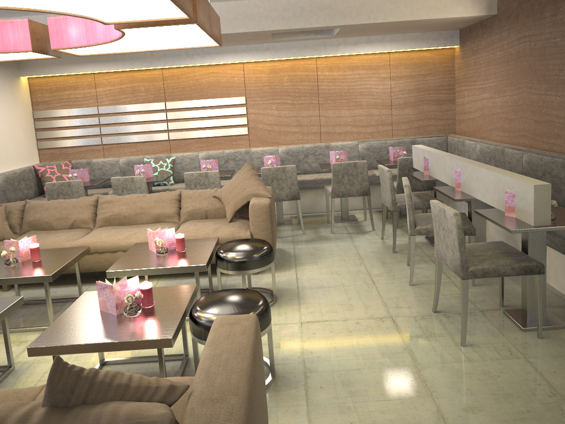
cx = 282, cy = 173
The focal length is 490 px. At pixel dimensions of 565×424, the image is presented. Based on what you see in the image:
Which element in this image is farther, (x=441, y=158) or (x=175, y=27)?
(x=441, y=158)

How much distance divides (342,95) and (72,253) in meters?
4.05

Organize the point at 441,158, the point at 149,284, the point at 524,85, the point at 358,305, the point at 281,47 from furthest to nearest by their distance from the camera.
the point at 281,47, the point at 524,85, the point at 441,158, the point at 358,305, the point at 149,284

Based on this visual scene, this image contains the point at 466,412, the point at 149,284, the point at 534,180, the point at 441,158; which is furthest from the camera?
the point at 441,158

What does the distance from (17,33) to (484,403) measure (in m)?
3.64

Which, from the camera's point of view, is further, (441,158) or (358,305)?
(441,158)

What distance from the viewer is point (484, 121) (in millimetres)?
5616

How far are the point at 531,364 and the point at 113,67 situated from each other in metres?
5.59

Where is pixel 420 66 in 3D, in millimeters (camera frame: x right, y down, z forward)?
(1818, -1413, 6441)

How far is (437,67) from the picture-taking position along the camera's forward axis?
6444 mm

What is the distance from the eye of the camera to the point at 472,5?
5.09 meters

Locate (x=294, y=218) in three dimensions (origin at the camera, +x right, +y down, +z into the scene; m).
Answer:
(0.15, 0.56, 6.00)

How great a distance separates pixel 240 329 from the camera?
1.75 meters

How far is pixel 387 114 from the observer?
653 centimetres

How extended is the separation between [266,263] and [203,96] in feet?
11.9

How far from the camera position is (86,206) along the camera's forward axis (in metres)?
4.54

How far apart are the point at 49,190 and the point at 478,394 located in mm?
4489

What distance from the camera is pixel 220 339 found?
1.69m

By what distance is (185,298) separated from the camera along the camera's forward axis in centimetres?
263

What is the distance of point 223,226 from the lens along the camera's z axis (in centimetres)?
419

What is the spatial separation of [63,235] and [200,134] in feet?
8.61

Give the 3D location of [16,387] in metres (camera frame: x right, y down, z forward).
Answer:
(-1.44, 1.15, 2.64)

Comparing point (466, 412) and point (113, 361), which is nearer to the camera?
point (466, 412)
